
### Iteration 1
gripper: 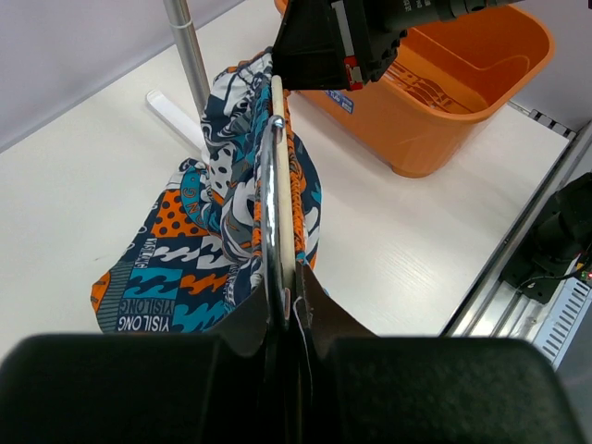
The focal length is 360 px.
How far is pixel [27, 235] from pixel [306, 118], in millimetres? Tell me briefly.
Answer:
Around 480 mm.
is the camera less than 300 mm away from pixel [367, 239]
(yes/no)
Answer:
No.
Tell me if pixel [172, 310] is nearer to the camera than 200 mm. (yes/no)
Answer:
No.
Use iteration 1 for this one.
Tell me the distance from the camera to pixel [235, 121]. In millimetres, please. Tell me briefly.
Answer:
Close to 264 mm.

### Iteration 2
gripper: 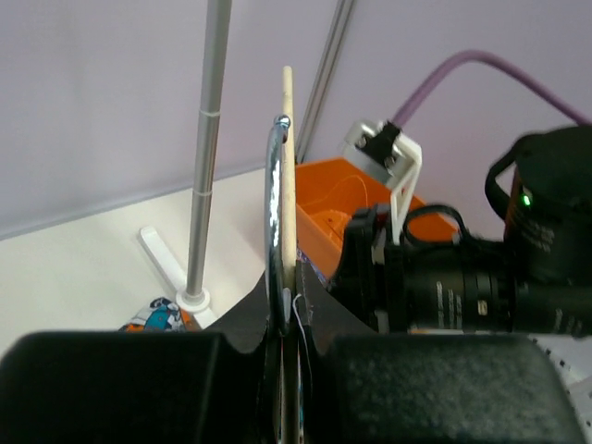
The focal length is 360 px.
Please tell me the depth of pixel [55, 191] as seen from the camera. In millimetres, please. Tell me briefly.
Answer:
About 642 mm.
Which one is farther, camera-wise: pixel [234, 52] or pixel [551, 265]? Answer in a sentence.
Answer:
My answer is pixel [234, 52].
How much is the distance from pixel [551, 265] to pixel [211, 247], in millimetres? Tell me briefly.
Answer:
Approximately 623 mm.
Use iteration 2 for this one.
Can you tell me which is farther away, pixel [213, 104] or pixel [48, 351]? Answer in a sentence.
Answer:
Pixel [213, 104], it's more distant.
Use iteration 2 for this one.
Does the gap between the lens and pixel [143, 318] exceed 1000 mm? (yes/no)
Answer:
No.

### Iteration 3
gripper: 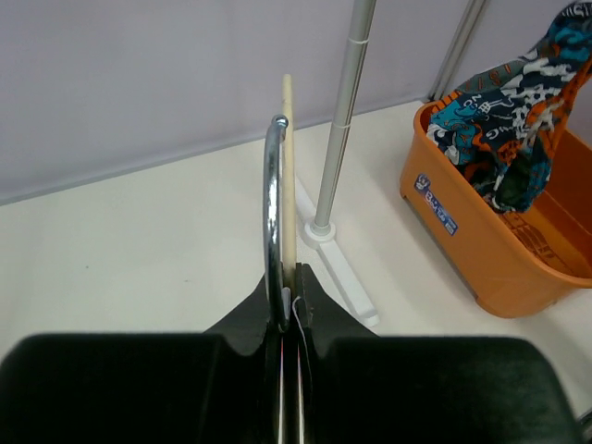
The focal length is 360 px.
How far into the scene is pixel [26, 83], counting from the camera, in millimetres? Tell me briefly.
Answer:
533 mm from the camera.
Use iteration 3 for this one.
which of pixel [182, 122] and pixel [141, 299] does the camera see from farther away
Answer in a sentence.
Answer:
Pixel [182, 122] is further away.
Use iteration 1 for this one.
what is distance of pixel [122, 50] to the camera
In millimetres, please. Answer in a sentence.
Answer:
Its depth is about 674 mm.

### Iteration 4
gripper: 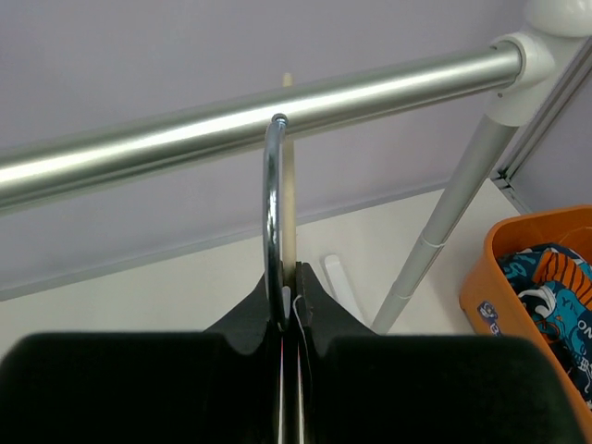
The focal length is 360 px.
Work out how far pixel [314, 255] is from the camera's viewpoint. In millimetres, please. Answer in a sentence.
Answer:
Pixel [314, 255] sits about 710 mm away.

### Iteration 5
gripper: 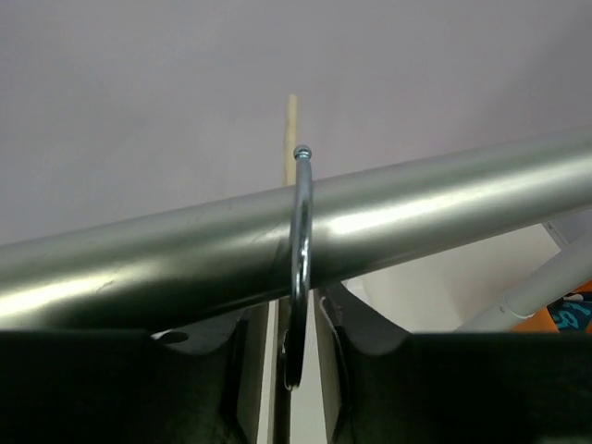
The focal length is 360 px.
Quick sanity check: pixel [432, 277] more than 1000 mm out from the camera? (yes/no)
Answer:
No.
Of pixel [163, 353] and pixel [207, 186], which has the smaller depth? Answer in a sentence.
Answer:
Pixel [163, 353] is closest.
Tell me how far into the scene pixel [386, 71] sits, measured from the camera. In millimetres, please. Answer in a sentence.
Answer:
It's 439 mm away.
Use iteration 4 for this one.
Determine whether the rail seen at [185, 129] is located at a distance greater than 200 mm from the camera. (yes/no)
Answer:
No.
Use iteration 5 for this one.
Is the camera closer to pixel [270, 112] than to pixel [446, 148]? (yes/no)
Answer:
Yes.
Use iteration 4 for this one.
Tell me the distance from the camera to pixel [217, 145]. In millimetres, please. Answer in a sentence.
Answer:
It's roughly 128 mm from the lens.
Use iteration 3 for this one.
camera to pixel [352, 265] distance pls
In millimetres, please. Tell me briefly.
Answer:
About 623 mm from the camera.
